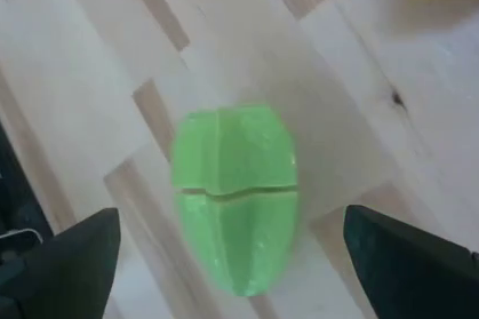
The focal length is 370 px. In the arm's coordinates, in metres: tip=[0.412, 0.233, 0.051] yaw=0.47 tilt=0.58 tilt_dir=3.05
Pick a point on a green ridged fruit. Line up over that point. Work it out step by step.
Green ridged fruit: at (238, 200)
Spot straight below the gripper: (265, 204)
Error right in the image ≈ -0.008 m
Error up in the image ≈ 0.001 m
Image right, in the arm's axes = (cos(yaw), sin(yaw)) = (cos(0.47), sin(0.47)) = (0.892, 0.453)
Image up, in the arm's axes = (-sin(yaw), cos(yaw)) = (-0.453, 0.892)
Move = error right × image right + error up × image up = -0.008 × (0.892, 0.453) + 0.001 × (-0.453, 0.892) = (-0.008, -0.003) m
New position = tip + move = (0.412, 0.233) + (-0.008, -0.003) = (0.404, 0.230) m
Distance to move = √((-0.008)² + (-0.003)²) = 0.009 m
Lined up before moving (within 0.02 m)? 0.009 < 0.02, so yes
